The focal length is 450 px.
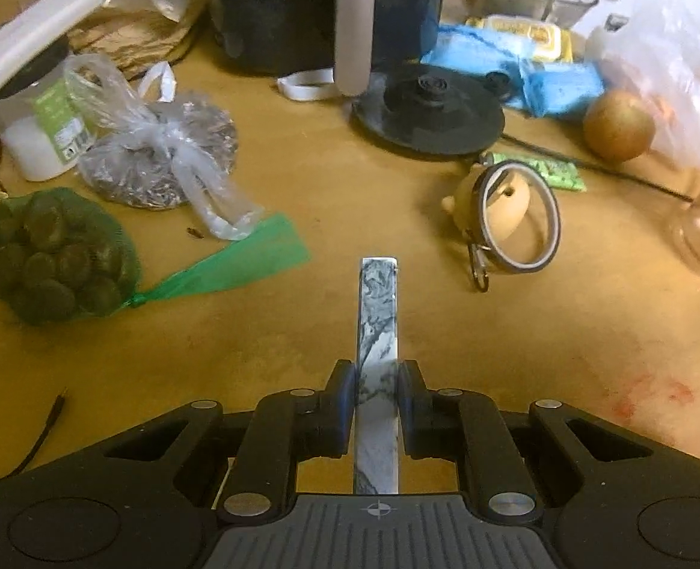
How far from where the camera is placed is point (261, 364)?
0.277 metres

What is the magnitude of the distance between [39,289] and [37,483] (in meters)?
0.258

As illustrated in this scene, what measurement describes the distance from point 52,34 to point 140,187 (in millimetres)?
164

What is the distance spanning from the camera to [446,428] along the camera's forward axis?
0.320ft

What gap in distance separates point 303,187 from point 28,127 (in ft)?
0.850

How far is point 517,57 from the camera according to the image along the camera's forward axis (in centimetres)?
43.4

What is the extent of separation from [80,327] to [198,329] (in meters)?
0.093

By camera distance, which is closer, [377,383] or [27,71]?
[377,383]

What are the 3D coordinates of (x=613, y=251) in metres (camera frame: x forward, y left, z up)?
(0.341, -0.228, 0.027)

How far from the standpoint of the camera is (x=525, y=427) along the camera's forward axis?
9.2 cm

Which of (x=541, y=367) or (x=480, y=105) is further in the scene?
(x=480, y=105)

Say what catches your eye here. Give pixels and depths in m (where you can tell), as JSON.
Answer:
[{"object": "tied plastic bag", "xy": [166, 157], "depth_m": 0.328}, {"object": "wooden table", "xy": [503, 350], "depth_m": 0.290}, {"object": "green net bag", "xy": [58, 254]}, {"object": "narrow silver marbled packet", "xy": [379, 314]}]

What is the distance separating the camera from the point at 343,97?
42.2cm

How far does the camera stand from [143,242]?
1.047ft

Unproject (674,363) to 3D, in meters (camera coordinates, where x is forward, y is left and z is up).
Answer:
(0.287, -0.258, -0.066)

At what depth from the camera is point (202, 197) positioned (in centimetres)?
31.1

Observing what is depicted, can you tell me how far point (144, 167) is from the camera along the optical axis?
1.075 feet

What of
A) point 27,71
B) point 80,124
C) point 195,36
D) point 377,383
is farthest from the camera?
point 195,36
